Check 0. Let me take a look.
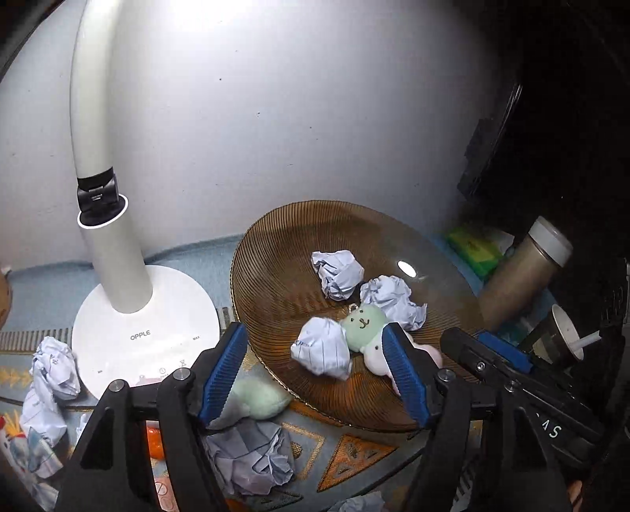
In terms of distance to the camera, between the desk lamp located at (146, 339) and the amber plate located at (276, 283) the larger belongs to the amber plate.
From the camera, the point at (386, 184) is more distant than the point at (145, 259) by 9.5 centimeters.
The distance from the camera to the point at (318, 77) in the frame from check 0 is 18.4 centimeters.
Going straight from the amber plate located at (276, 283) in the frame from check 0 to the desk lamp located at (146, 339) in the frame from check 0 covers 14.5 centimeters.
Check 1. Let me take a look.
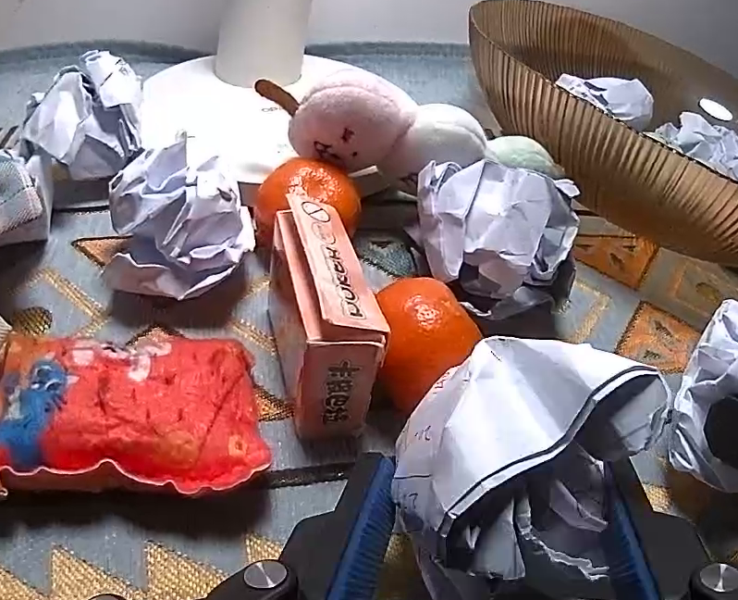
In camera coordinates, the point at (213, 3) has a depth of 32.7 centimeters.
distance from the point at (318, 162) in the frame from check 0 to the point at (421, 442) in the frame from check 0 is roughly 32.2 centimeters
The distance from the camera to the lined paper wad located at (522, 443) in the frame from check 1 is 8.9 centimeters.
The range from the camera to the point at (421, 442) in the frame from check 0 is 17.5 centimeters.
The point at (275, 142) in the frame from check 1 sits 25.1 centimeters from the camera.
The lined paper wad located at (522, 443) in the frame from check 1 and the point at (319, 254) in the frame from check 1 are 8.0 centimeters apart.
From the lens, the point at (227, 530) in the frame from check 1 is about 13.6 centimeters away.
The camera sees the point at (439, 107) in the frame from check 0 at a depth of 25.6 centimeters.
